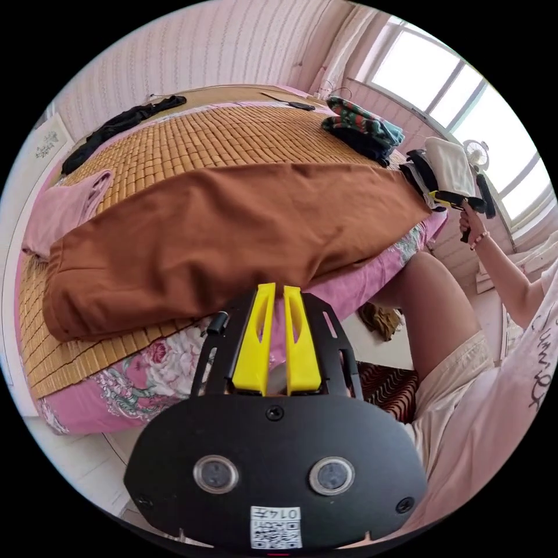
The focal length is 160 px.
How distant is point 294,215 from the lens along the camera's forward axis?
0.278m

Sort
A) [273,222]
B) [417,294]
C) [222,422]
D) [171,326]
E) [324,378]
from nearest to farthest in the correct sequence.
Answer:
1. [222,422]
2. [324,378]
3. [171,326]
4. [273,222]
5. [417,294]

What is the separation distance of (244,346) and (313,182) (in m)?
0.377

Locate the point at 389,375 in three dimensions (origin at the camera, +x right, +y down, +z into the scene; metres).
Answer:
(0.274, 0.233, 0.326)

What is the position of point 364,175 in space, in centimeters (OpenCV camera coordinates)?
(24.1, -31.8, 38.1)

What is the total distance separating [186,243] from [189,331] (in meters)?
0.121

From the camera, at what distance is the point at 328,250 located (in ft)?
0.839

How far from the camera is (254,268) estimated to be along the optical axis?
218 mm

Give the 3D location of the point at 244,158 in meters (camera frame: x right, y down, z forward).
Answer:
(-0.095, -0.319, 0.336)

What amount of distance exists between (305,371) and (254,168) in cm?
34.7

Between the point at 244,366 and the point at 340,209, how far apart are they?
1.119 ft

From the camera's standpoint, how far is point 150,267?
179 millimetres

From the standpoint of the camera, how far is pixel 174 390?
0.556 feet

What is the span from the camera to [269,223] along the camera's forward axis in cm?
25.6

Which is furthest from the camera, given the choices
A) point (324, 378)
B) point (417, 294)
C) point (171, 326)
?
point (417, 294)

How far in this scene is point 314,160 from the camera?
385mm

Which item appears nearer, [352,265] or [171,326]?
[171,326]

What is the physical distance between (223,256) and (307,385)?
0.633 feet

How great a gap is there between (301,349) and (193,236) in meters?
0.215

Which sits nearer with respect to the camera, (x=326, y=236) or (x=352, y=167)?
(x=326, y=236)

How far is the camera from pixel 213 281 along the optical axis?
19.8 cm

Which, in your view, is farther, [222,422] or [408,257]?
[408,257]

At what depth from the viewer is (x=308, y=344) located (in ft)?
0.254
